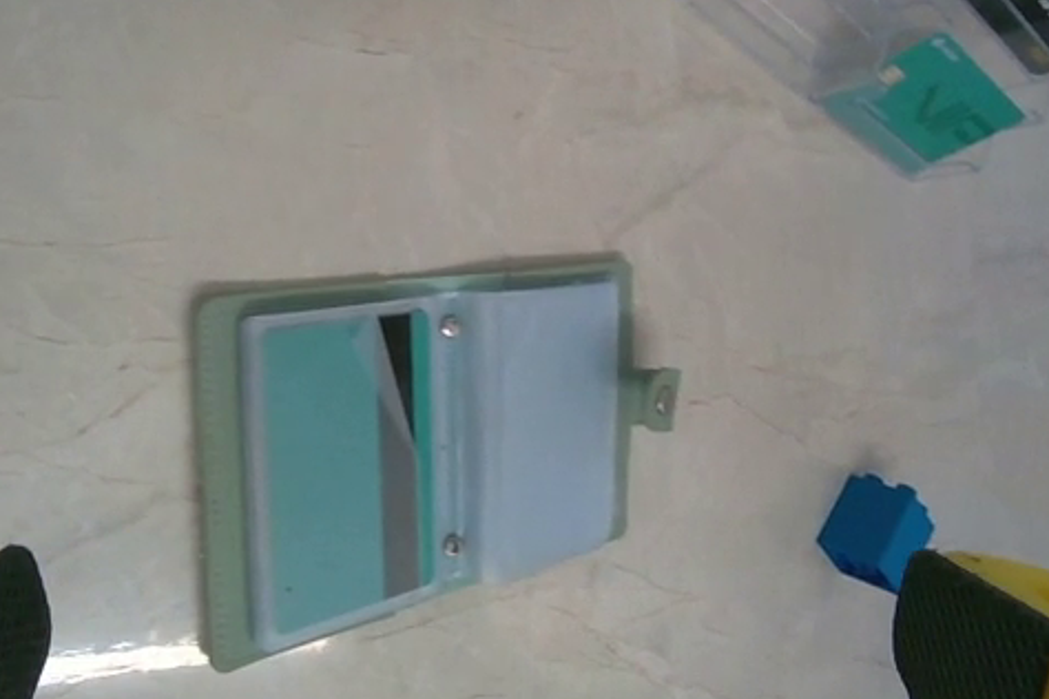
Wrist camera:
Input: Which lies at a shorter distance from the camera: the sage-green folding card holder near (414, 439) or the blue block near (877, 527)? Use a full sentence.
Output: In this photo, of the sage-green folding card holder near (414, 439) and the blue block near (877, 527), the one closer to the camera is the sage-green folding card holder.
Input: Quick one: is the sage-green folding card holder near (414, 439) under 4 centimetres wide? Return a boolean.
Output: false
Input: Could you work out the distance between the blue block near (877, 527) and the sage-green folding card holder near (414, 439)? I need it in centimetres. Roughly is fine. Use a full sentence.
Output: distance from the blue block near (877, 527) to the sage-green folding card holder near (414, 439) is roughly 25 centimetres
